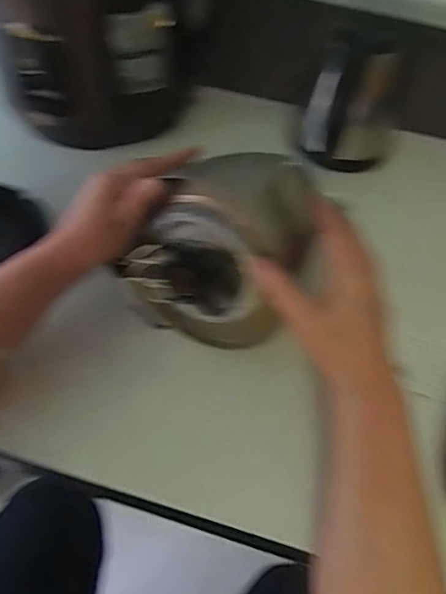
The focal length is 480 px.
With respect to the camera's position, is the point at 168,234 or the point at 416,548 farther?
the point at 168,234

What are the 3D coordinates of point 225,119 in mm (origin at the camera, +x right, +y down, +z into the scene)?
(3, -252, 654)

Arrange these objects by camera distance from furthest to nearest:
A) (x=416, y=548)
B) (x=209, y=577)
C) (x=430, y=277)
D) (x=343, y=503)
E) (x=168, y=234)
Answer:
1. (x=209, y=577)
2. (x=430, y=277)
3. (x=168, y=234)
4. (x=343, y=503)
5. (x=416, y=548)

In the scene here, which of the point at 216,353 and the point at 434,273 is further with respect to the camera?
the point at 434,273

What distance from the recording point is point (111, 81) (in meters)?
0.538

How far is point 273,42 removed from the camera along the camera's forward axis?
670 millimetres

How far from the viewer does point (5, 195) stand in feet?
1.720

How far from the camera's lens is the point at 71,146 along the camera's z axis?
24.54 inches

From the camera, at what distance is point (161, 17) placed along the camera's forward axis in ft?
1.676

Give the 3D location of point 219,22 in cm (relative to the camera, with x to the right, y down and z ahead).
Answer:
(-0.6, -33.5, 55.2)

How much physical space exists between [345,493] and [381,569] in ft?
0.148

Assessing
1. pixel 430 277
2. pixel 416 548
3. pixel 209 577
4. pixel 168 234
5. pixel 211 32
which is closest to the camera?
pixel 416 548

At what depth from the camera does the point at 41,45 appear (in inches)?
19.85

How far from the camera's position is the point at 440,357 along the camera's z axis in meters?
0.441

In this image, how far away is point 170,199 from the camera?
360 mm

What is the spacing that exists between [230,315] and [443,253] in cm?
27.7

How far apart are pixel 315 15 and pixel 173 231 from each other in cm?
49.6

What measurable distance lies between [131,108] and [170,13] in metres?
0.118

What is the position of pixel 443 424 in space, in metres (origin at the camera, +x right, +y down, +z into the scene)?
(0.181, 0.104, 0.392)

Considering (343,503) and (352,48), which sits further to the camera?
(352,48)

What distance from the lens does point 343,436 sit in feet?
1.080

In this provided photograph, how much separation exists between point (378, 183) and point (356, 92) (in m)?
0.119

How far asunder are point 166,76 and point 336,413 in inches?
16.85
